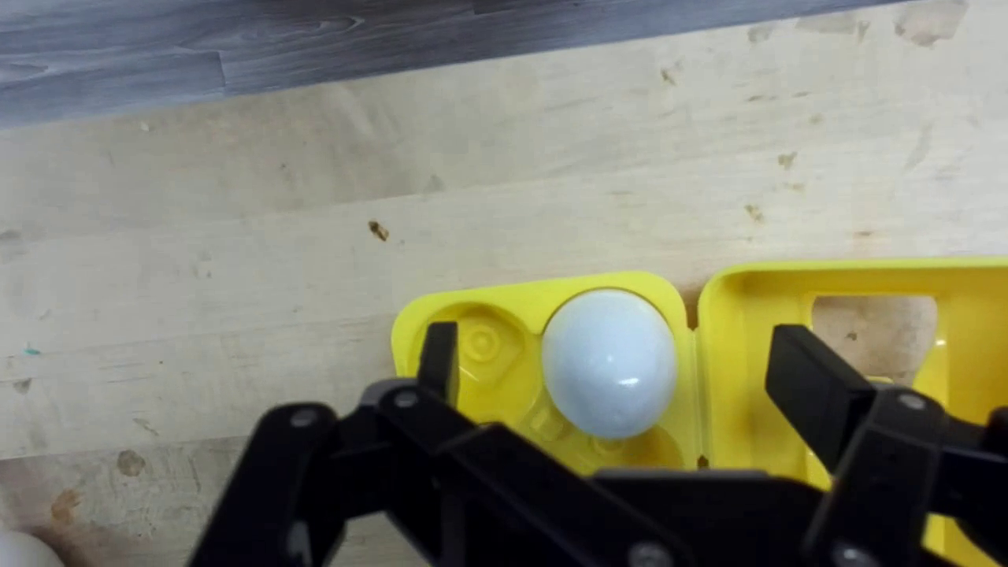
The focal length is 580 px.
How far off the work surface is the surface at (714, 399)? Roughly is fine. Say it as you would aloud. one inch
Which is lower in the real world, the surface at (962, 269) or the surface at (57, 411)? the surface at (57, 411)
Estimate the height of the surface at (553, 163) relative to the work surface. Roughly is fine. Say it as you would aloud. zero inches
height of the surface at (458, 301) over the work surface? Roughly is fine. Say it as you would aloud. one inch
